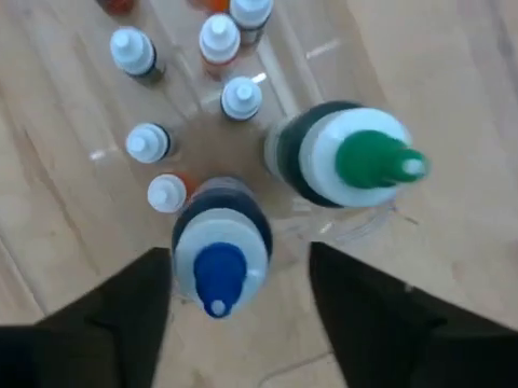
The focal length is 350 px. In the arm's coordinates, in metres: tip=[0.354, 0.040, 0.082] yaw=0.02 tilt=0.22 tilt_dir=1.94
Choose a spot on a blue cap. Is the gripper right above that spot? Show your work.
Blue cap: pixel (219, 263)
Going straight down, the gripper lands at: (242, 254)
Error right in the image ≈ -0.006 m
Error up in the image ≈ 0.004 m
Image right, in the arm's axes = (cos(yaw), sin(yaw)) = (cos(0.02), sin(0.02)) = (1.000, 0.020)
Image up, in the arm's axes = (-sin(yaw), cos(yaw)) = (-0.020, 1.000)
Move = error right · image right + error up · image up = -0.006 · (1.000, 0.020) + 0.004 · (-0.020, 1.000) = (-0.006, 0.004) m
Goal = tip + move = (0.354, 0.040) + (-0.006, 0.004) = (0.348, 0.044) m
Length of the move = √((-0.006)² + 0.004²) = 0.007 m
Lined up (within 0.02 m)? 0.007 < 0.02, so yes
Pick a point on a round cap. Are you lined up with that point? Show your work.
Round cap: pixel (219, 37)
Going straight down, the gripper lands at: (242, 254)
Error right in the image ≈ -0.009 m
Error up in the image ≈ 0.080 m
Image right, in the arm's axes = (cos(yaw), sin(yaw)) = (cos(0.02), sin(0.02)) = (1.000, 0.020)
Image up, in the arm's axes = (-sin(yaw), cos(yaw)) = (-0.020, 1.000)
Move = error right · image right + error up · image up = -0.009 · (1.000, 0.020) + 0.080 · (-0.020, 1.000) = (-0.011, 0.080) m
Goal = tip + move = (0.354, 0.040) + (-0.011, 0.080) = (0.343, 0.120) m
Length of the move = √((-0.011)² + 0.080²) = 0.081 m
Lined up (within 0.02 m)? 0.081 ≥ 0.02, so no
